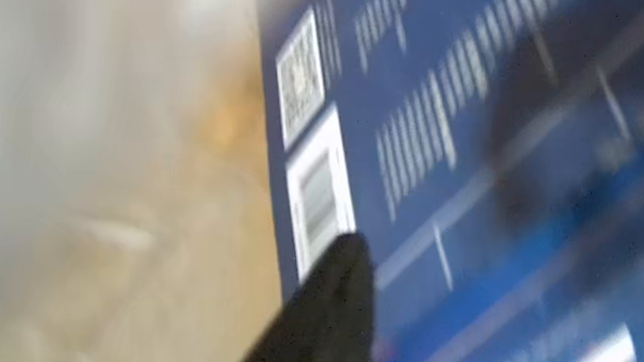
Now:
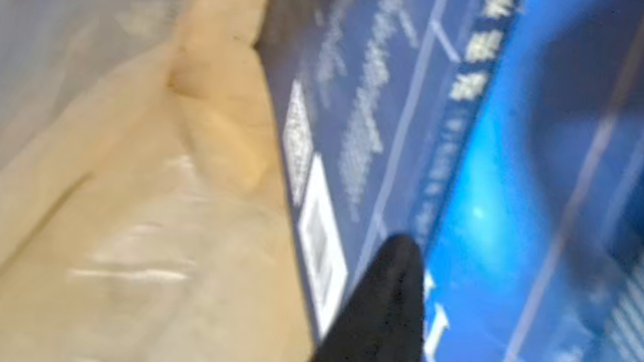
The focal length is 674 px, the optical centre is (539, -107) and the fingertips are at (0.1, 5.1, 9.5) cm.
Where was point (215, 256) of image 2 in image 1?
[188, 222]
